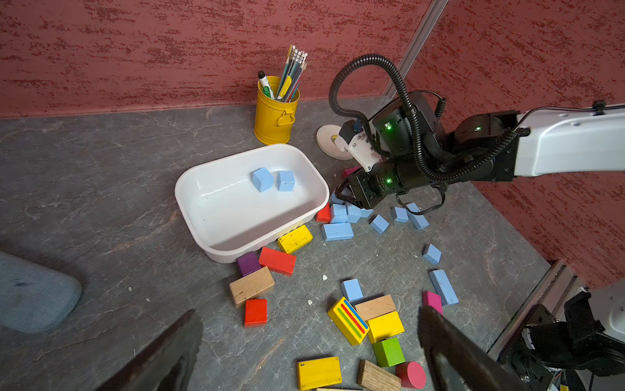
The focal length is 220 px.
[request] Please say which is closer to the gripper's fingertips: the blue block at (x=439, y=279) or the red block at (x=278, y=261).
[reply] the red block
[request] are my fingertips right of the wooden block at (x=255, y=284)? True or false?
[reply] true
